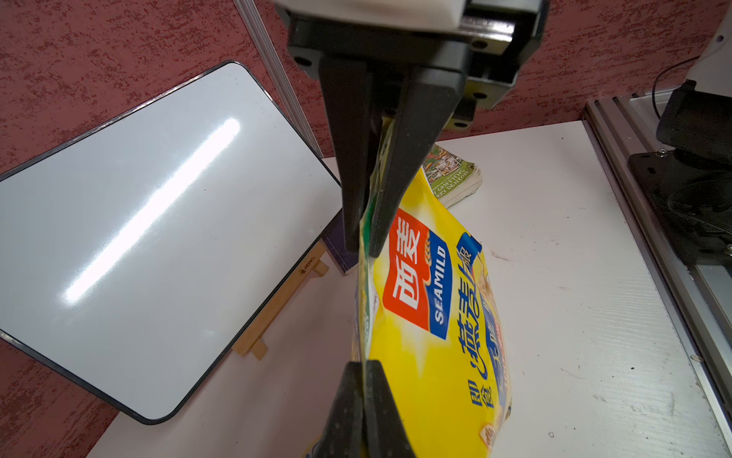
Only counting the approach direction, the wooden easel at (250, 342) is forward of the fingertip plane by 191 millimetres.
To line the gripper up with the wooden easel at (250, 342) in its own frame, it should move 159 millimetres left and 210 millimetres down.
